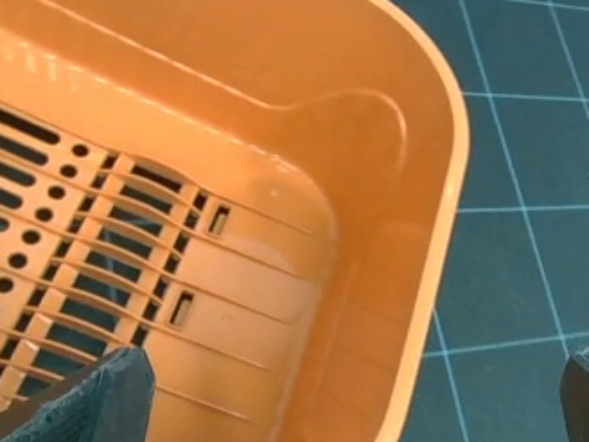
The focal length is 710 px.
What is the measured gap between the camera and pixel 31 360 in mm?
382

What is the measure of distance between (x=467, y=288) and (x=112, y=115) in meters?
0.267

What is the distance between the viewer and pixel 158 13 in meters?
0.413

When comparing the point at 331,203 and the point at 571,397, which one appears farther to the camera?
the point at 331,203

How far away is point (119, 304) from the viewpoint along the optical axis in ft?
1.354

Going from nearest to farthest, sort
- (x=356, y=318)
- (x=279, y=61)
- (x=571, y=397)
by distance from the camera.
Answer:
(x=571, y=397), (x=356, y=318), (x=279, y=61)

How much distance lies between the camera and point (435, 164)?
0.348 meters

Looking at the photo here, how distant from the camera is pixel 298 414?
391 millimetres

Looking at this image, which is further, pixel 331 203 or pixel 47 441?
pixel 331 203

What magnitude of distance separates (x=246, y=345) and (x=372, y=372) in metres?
0.129

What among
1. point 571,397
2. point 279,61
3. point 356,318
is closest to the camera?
point 571,397

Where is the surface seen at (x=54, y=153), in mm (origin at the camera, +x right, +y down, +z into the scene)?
(-140, -38, 437)

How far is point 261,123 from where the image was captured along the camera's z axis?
1.498 feet

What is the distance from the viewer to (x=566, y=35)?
0.661 m

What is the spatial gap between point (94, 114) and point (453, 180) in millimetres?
238

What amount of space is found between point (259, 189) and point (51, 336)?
15.5 centimetres

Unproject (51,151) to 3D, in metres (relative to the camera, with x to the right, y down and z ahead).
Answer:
(-0.142, -0.040, 0.437)

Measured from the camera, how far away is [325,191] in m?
0.469

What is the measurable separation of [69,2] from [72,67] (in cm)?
4.5

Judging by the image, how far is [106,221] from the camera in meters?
0.424

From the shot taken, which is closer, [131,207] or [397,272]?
[397,272]

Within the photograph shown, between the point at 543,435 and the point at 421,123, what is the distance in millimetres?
247

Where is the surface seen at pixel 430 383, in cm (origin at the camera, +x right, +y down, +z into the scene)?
(9.1, 10.9, 46.1)
